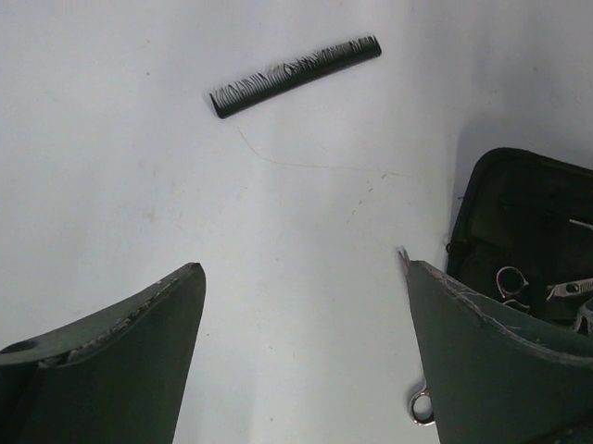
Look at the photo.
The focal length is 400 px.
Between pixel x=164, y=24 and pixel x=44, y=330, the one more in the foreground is pixel x=44, y=330.
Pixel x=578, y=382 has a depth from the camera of fifty-four millimetres.
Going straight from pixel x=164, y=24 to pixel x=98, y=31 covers fifty-seven millimetres.
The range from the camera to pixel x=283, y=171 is three hundred fifty-five millimetres.
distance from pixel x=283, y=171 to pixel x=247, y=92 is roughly seventy-nine millimetres
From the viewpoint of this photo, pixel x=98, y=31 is three hundred sixty millimetres away.
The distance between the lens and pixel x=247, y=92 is three hundred sixty-one millimetres.
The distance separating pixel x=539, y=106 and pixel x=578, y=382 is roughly four hundred thirty-four millimetres.
